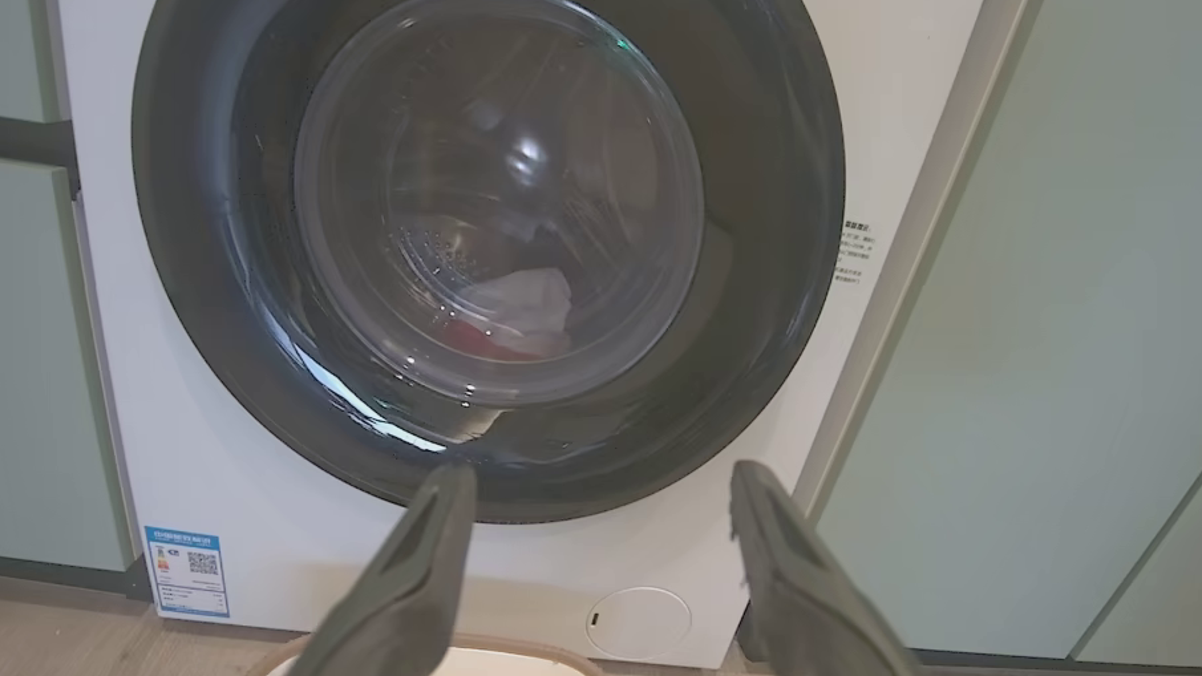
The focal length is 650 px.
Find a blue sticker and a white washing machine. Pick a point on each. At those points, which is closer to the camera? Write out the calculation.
Blue sticker: pixel (185, 561), depth ~ 62.4 cm
White washing machine: pixel (498, 179), depth ~ 48.6 cm
Comparison: 48.6 < 62.4
Answer: white washing machine
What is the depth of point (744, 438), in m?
0.589
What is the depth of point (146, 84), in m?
0.395
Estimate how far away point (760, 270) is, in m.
0.483
